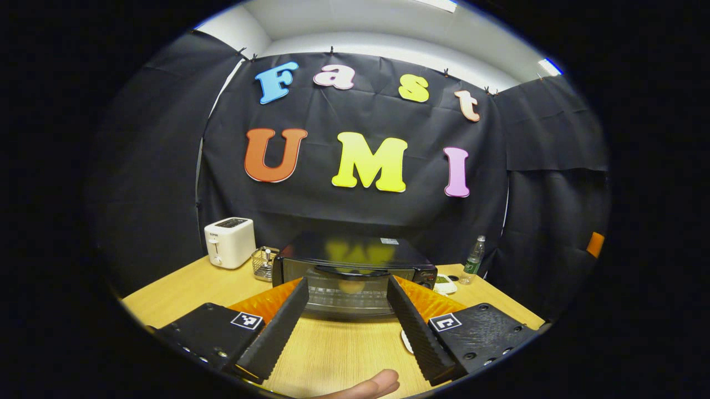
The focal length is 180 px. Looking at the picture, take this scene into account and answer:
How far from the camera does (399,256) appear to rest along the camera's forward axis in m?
0.36

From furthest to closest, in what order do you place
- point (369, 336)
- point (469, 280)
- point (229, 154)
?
point (229, 154) → point (469, 280) → point (369, 336)

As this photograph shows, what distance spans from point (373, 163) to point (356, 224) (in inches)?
11.98

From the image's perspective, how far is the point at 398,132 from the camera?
0.77 metres

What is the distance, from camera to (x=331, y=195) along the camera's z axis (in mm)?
735

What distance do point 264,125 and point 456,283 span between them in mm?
1107

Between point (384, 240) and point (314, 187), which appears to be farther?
point (314, 187)

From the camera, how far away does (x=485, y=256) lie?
2.512 feet

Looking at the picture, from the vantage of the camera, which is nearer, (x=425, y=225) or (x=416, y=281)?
(x=416, y=281)

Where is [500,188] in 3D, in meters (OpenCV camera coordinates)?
(0.838, -0.090, 0.740)

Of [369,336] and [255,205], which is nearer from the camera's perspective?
[369,336]

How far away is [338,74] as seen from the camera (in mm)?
706

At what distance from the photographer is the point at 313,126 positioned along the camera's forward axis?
72.6 cm

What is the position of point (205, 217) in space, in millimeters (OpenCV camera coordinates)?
(-756, 87, 674)

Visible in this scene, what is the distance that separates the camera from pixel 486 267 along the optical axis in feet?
2.53

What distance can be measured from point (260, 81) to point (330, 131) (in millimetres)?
576

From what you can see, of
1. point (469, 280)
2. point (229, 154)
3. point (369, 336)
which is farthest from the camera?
point (229, 154)

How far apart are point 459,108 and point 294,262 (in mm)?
1154

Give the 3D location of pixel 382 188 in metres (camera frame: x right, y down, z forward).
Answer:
(0.129, -0.071, 0.754)

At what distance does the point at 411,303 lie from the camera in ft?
0.30

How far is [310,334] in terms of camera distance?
0.26 meters

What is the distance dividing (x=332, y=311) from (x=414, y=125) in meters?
0.92

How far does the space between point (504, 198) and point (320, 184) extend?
3.309 ft
